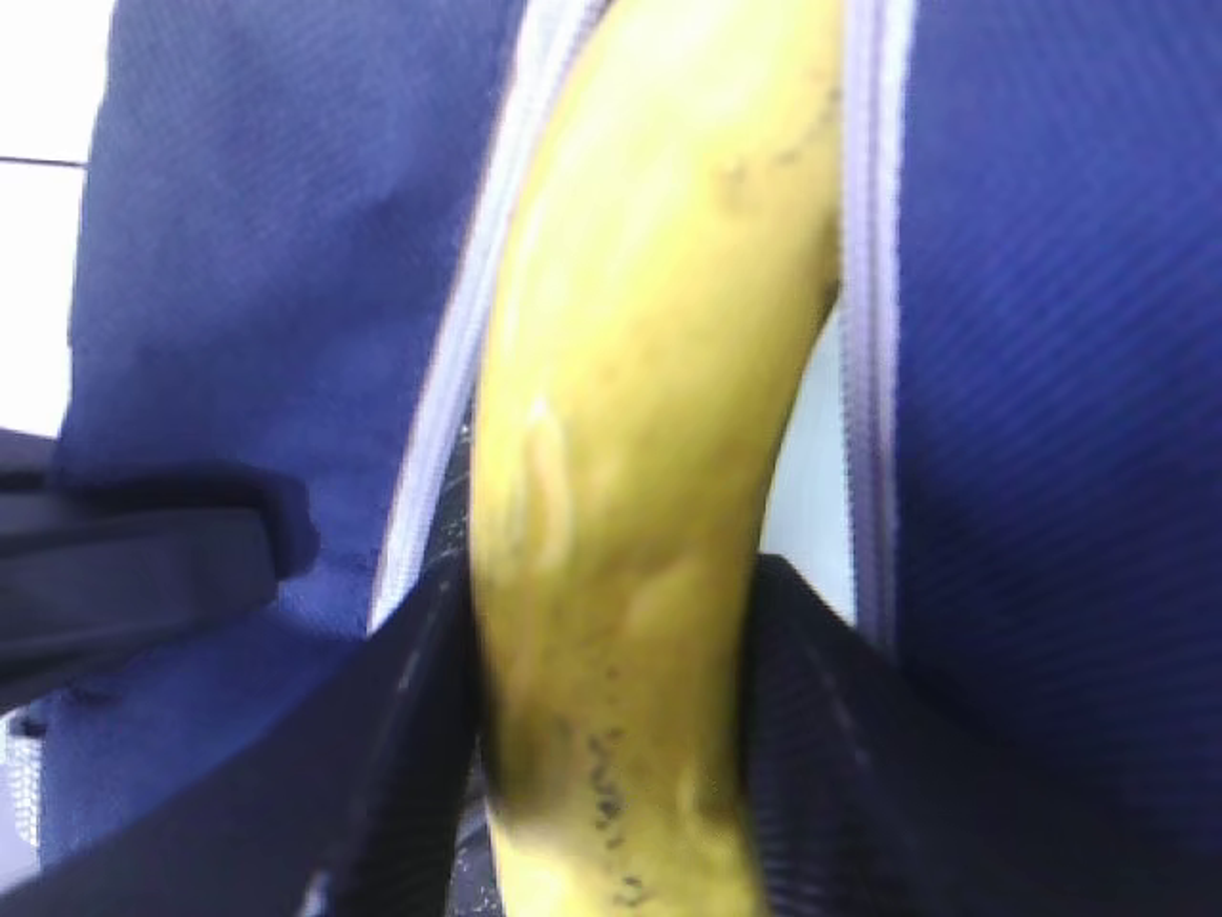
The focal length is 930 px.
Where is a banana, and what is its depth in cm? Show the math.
Location: (640, 480)
Edges: (474, 436), (774, 469)
Span in pixels = sqrt((774 - 474)^2 + (469 - 436)^2) = 302 px
Actual span ≈ 3.1 cm
Depth = focal length * actual span / span in pixels = 930 * 3.1 / 302 = 9.5 cm
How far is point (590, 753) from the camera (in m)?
0.099
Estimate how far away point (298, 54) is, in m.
0.118
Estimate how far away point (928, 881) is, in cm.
5.8
